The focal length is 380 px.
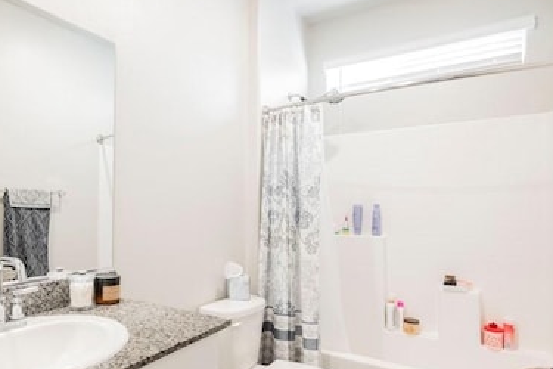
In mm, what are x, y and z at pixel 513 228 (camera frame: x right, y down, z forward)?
(1289, 257, 2449)

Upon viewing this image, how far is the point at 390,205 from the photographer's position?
8.75 ft

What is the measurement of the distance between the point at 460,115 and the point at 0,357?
2.70m

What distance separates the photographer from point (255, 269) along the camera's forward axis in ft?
7.40

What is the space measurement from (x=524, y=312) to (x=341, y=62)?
191 cm

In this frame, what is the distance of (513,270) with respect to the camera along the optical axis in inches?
95.5

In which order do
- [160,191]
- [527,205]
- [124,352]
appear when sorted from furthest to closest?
[527,205] > [160,191] > [124,352]

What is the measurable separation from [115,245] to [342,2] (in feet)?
7.53

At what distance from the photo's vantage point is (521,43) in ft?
8.72

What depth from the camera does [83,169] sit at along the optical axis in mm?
1273

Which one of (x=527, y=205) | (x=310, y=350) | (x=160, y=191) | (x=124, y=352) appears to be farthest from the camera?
(x=527, y=205)

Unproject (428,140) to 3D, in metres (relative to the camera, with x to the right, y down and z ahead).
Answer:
(0.90, -0.26, 2.64)

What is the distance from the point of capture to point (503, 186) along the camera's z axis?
249 cm

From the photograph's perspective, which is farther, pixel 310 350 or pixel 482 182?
pixel 482 182

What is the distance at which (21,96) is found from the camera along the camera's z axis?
109cm

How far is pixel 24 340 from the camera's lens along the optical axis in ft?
3.01

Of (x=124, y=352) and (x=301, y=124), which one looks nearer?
(x=124, y=352)

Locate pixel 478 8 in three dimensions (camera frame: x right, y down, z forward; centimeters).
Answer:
(118, -107, 270)

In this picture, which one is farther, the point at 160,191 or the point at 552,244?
the point at 552,244

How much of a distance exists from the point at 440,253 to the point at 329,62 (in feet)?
4.98

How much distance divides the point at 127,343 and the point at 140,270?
1.93 ft

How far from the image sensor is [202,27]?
1.96m

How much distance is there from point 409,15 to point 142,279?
2.45 metres
